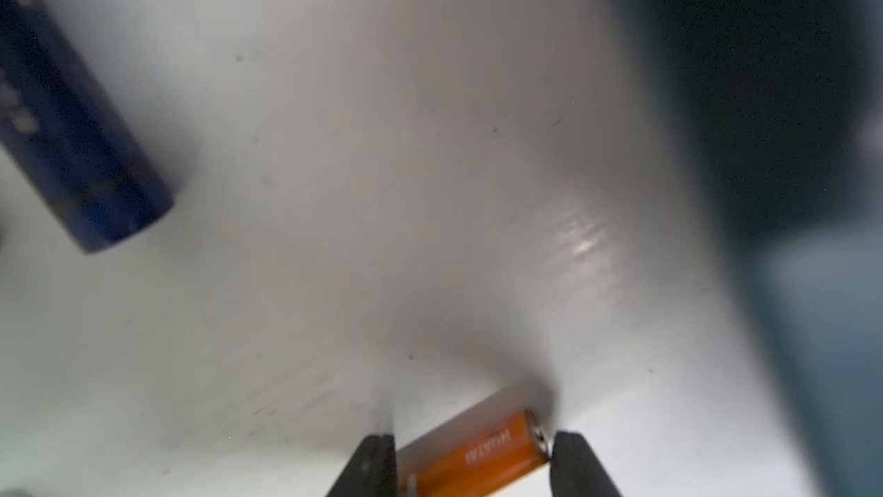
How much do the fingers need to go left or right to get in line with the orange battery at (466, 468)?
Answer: 0.3 centimetres left.
